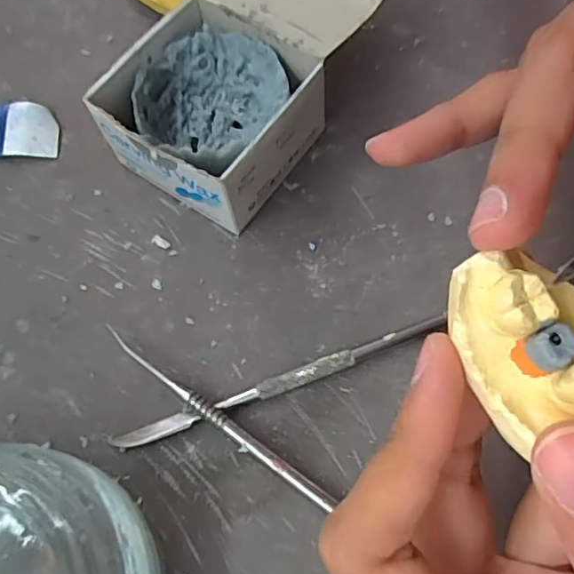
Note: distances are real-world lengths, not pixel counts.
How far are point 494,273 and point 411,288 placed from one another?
0.084 meters

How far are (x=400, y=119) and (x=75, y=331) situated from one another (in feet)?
0.452

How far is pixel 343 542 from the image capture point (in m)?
0.106

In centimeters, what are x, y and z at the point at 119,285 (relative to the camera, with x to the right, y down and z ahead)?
(-5.5, -0.1, 19.2)

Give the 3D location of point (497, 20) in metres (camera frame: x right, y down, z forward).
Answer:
(0.086, -0.109, 0.227)

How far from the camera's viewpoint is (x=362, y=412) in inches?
6.85

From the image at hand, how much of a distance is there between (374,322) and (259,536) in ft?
0.234

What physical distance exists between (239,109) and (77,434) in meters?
0.118

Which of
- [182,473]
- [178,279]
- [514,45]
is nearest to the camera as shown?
[182,473]

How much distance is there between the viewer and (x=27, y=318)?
0.621 ft

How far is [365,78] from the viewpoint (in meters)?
0.217

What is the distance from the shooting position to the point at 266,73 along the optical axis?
193 mm

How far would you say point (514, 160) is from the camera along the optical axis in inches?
4.00

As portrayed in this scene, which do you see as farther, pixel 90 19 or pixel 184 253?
pixel 90 19

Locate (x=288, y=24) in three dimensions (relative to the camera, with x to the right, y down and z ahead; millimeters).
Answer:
(1, -87, 187)

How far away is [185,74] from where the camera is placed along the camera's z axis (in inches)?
7.93

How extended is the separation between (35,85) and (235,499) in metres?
0.170

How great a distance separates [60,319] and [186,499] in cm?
7.0

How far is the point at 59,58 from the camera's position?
0.228m

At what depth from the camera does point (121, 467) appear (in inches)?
6.80

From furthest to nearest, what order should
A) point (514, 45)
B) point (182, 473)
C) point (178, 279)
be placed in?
point (514, 45) → point (178, 279) → point (182, 473)

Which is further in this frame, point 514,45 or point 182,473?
point 514,45

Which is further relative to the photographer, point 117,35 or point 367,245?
point 117,35
